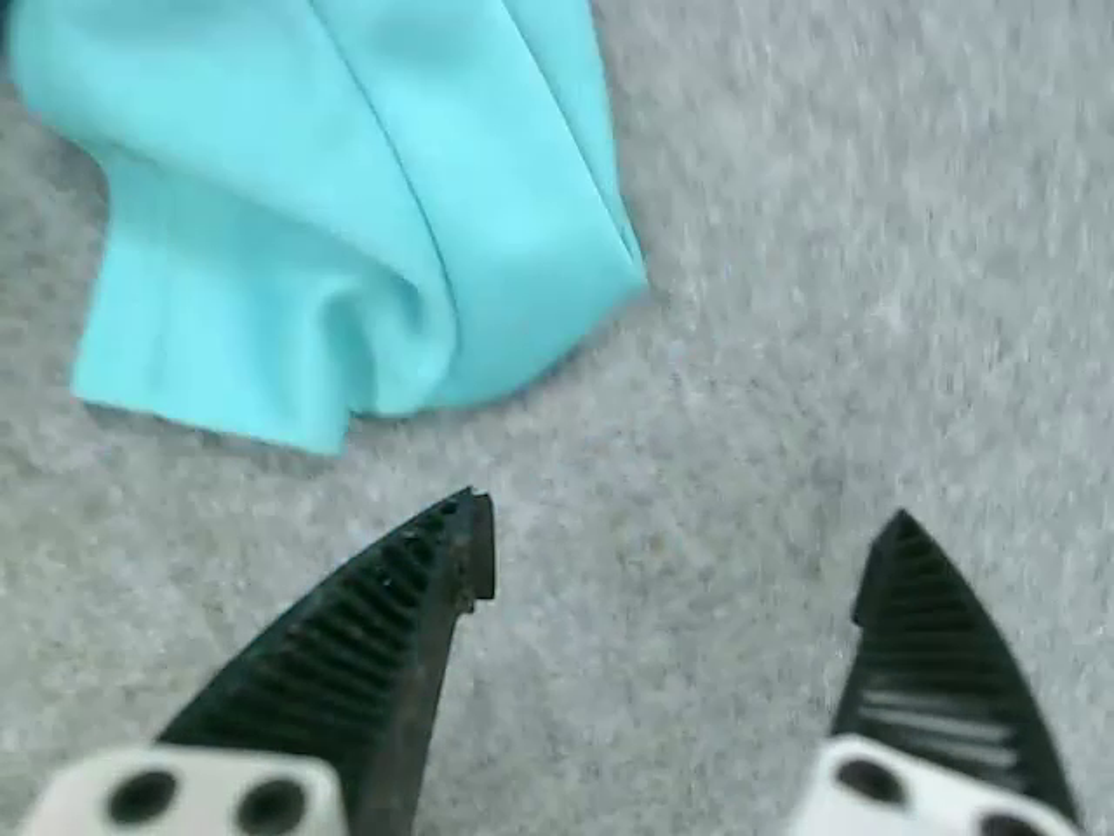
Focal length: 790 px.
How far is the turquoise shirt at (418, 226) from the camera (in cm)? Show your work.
Real size ≈ 13.1 cm
Edge pixels: (108, 226), (630, 226)
Apparent size = 630 − 108 = 522 px
Depth = focal length × real size ÷ apparent size = 790 × 13.1 ÷ 522 = 19.8 cm
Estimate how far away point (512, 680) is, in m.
0.245
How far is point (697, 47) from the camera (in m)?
0.219
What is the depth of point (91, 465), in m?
0.196
